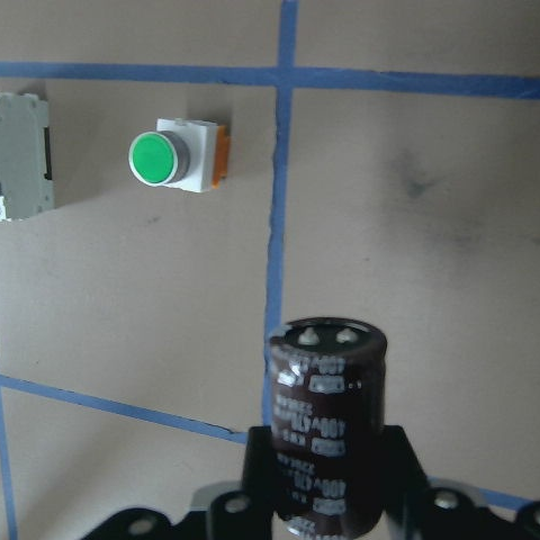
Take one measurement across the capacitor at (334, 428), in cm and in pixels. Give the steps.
True size ≈ 2.8 cm
Edge pixels: (271, 428), (381, 428)
Size in pixels = 381 − 271 = 110 px
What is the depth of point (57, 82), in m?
0.336
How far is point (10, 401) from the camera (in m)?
0.423
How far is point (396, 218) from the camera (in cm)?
29.1
